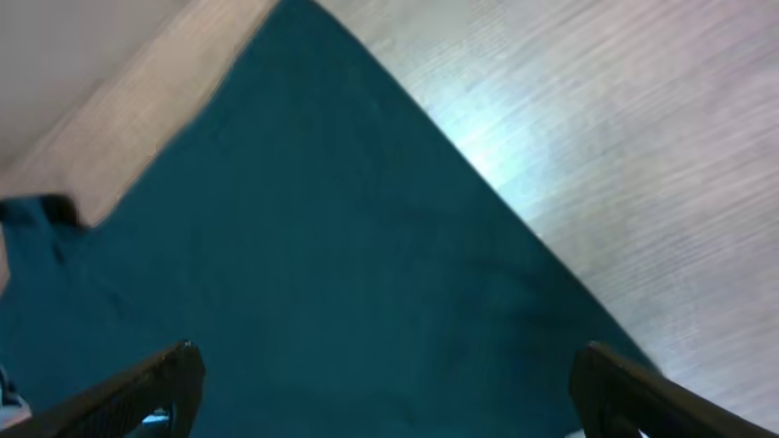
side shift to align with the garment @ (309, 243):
78 mm to the left
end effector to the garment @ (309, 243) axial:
277 mm
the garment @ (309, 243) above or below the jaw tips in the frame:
above
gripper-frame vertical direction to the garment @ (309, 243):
down
